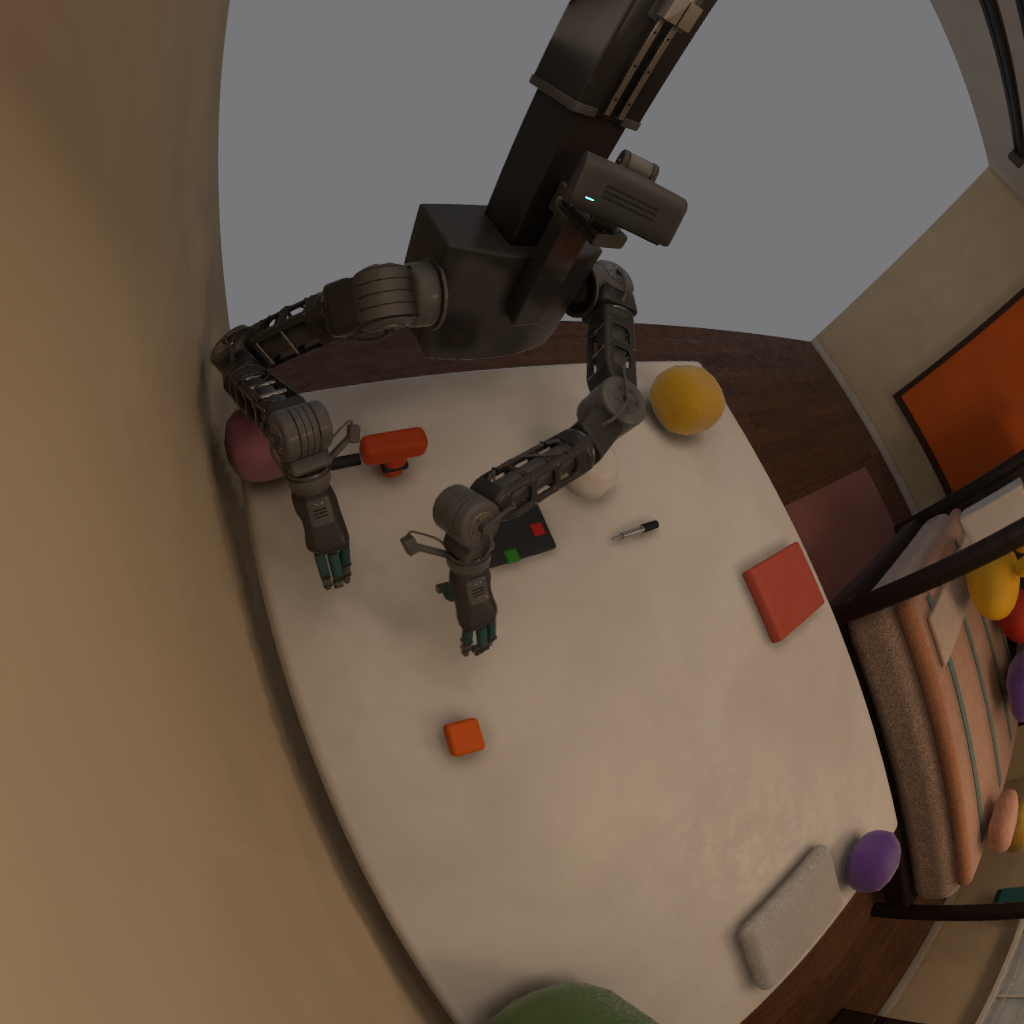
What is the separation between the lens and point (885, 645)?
1735mm

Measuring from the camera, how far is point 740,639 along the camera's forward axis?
3.548 feet

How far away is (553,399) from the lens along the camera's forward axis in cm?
119.7

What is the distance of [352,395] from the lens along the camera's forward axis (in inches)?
38.97

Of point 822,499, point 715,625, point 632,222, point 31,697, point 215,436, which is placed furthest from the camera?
point 822,499

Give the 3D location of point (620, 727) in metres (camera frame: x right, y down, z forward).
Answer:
(0.223, 0.443, 0.874)

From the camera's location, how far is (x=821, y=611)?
125.1cm

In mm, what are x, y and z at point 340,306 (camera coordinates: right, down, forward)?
(-273, -328, 663)

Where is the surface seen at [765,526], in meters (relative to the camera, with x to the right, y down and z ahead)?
(0.785, 0.045, 1.304)

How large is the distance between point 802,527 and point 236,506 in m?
3.024

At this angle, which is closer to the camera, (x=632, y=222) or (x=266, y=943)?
(x=266, y=943)

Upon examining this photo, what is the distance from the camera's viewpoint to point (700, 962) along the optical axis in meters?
0.660

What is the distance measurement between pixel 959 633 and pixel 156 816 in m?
3.288

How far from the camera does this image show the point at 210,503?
2.057ft

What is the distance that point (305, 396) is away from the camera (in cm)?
94.7

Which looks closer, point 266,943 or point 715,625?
point 266,943

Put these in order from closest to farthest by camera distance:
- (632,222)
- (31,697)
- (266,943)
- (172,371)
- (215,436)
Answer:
1. (31,697)
2. (266,943)
3. (172,371)
4. (632,222)
5. (215,436)

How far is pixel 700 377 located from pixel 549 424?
45.9cm

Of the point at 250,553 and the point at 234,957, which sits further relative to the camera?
the point at 250,553

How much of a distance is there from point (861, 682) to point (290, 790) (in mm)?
2622

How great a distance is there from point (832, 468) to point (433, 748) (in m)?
3.722

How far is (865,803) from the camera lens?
3.281 ft

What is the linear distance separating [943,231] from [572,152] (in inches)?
192.79
